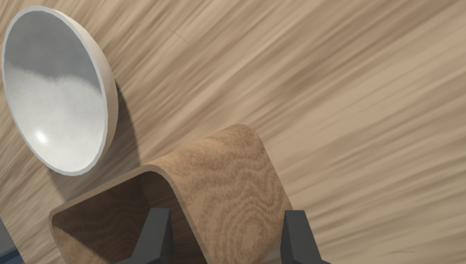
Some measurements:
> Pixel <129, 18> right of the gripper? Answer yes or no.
no
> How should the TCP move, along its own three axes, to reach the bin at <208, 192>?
8 mm to the left / 10 mm up / 11 mm forward
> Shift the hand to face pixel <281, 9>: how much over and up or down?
25 mm to the right / 70 mm up
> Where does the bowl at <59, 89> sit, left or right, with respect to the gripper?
left
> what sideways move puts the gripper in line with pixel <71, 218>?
90 mm to the left
